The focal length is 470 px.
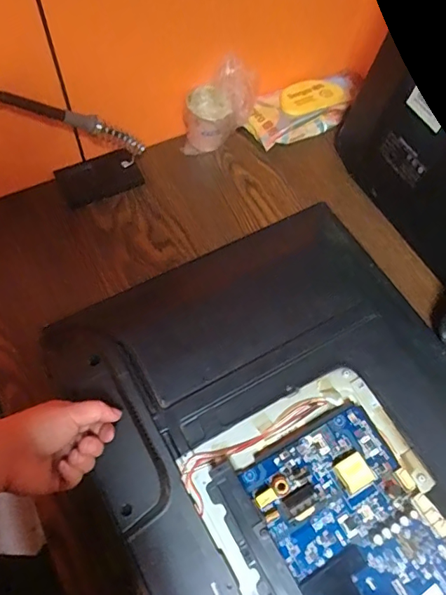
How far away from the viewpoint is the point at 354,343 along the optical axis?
52.6 cm

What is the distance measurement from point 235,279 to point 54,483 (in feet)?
0.941

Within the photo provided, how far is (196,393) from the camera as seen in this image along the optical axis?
495 mm

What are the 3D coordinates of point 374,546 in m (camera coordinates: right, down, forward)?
(0.138, 0.227, 0.430)

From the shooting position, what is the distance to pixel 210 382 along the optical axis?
1.640ft

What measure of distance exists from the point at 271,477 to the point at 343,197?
15.15 inches

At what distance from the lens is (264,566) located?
0.412m

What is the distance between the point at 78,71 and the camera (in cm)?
49.0

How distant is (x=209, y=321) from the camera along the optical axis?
530 mm

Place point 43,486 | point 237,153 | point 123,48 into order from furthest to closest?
1. point 237,153
2. point 123,48
3. point 43,486

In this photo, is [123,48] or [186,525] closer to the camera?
[186,525]

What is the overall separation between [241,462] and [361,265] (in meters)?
0.281

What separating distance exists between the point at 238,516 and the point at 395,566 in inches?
5.86

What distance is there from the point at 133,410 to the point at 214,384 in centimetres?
8.8

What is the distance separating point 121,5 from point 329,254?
1.142 feet

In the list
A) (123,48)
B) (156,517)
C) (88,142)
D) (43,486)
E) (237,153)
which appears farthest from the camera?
(237,153)

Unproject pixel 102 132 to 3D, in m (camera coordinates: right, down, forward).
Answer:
(-0.138, -0.189, 0.542)

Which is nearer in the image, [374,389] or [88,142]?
[374,389]

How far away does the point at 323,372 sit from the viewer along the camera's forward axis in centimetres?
51.1

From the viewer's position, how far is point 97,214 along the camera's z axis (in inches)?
23.83

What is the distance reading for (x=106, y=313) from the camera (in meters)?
0.539

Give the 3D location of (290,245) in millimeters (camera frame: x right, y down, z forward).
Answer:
(84, -64, 584)

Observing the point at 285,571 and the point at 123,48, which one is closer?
the point at 285,571
